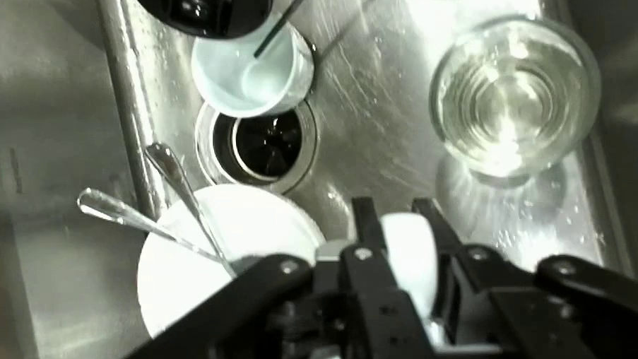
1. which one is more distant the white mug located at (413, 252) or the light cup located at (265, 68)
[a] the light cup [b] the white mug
[a]
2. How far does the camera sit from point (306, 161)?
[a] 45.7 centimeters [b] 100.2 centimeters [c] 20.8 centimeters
[a]
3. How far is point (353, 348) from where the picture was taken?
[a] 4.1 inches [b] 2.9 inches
[a]
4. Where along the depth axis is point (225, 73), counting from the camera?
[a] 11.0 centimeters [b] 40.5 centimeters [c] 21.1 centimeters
[b]
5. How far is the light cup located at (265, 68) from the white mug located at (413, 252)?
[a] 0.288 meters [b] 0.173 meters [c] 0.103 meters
[a]
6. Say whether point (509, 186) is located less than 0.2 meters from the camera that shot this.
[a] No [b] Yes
[a]
